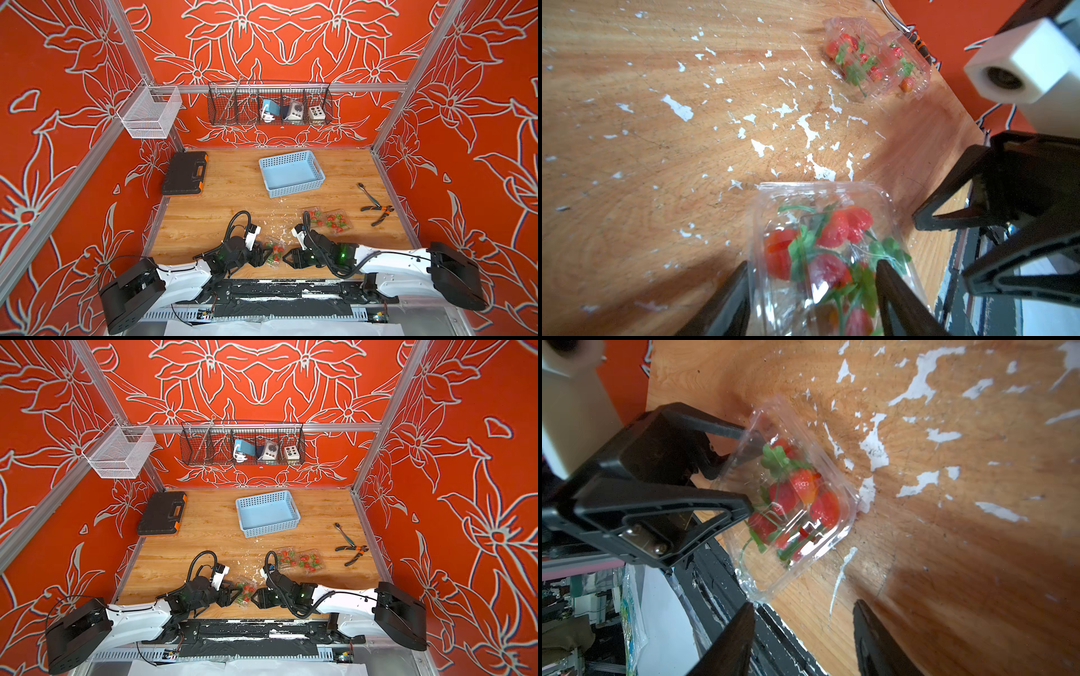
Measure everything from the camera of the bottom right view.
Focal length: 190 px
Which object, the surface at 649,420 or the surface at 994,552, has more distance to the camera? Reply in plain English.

The surface at 649,420 sits farther back.

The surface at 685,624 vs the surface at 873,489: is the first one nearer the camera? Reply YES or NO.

NO

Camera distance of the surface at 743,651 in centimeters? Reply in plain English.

That's 7.9 cm.

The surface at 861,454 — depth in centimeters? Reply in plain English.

Around 12.0 cm.

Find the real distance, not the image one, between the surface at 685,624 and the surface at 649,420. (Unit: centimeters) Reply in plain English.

My estimate is 28.0 cm.

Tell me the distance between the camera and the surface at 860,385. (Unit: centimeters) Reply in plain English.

It's about 12.1 cm away.

